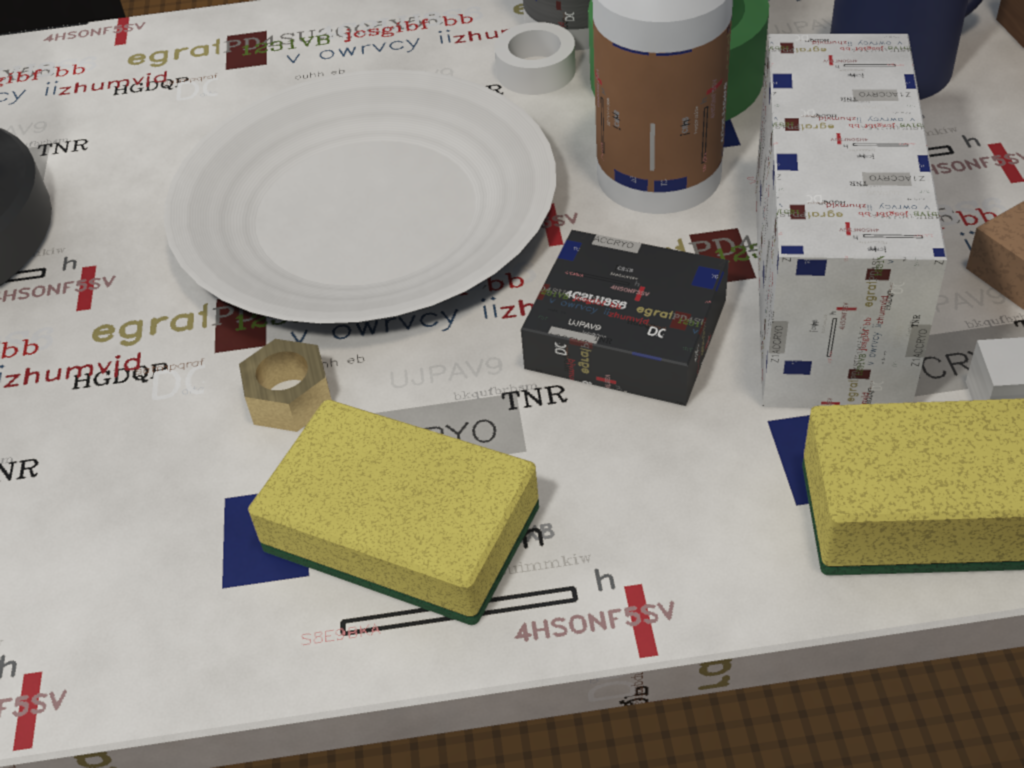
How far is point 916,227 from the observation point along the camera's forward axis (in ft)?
1.777

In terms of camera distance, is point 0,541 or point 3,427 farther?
point 3,427

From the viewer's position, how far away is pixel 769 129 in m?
0.616

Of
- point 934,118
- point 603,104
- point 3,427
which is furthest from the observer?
point 934,118

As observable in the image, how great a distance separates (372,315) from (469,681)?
0.644 ft

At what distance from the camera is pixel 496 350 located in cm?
64.3

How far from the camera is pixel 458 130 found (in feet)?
2.455

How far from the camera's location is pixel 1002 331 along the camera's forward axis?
0.628 m

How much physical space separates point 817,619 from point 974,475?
8.5cm

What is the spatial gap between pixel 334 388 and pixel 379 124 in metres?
0.200

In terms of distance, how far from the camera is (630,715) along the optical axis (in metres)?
1.401

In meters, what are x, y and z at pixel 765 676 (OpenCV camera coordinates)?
(0.104, 0.120, 0.537)

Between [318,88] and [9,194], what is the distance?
18.5 cm

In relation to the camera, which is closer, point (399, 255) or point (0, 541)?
point (0, 541)

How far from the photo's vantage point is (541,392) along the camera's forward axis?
0.623 meters

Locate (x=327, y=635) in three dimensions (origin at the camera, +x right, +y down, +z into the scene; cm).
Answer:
(-7.6, 10.4, 54.0)

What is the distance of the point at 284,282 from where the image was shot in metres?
0.676
